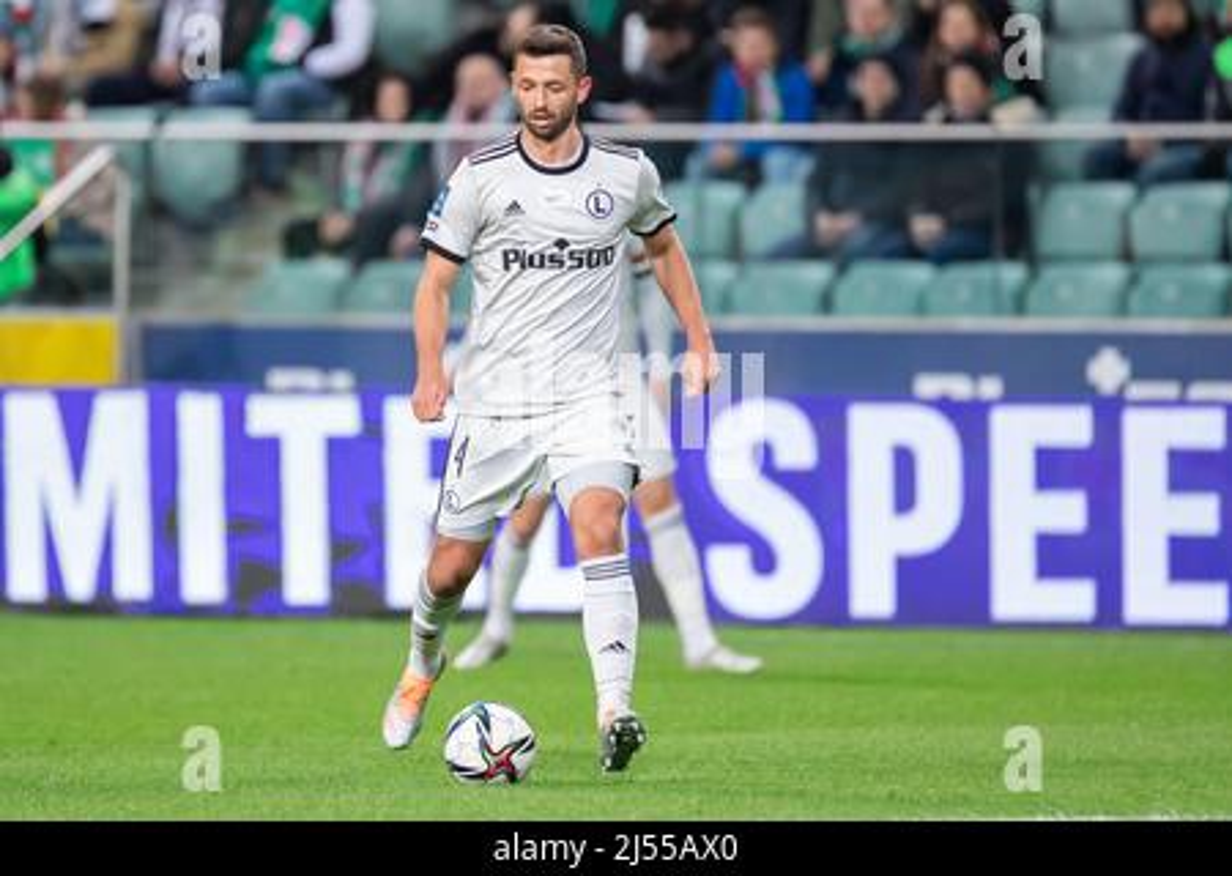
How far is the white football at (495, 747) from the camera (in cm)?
908.6
